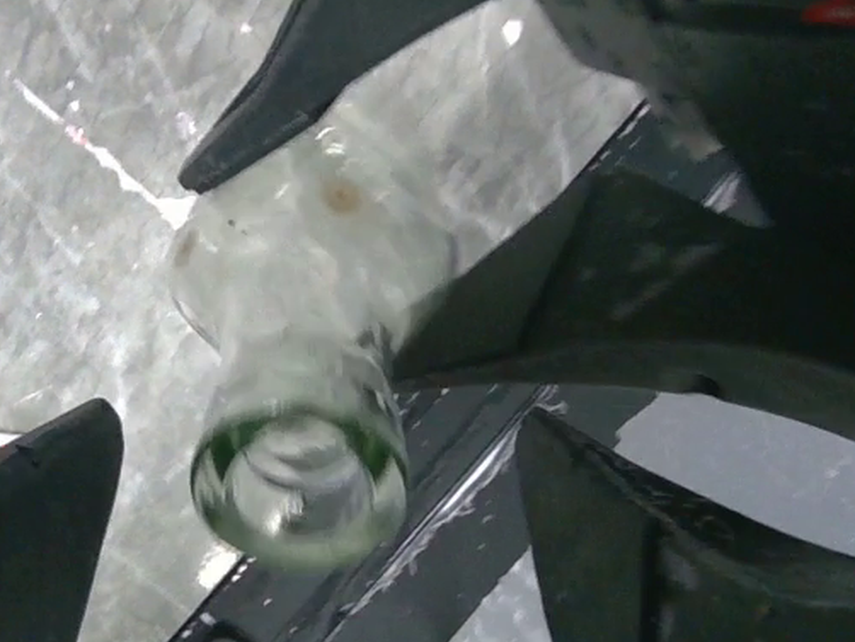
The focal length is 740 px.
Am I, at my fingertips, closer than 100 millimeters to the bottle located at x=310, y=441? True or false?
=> true
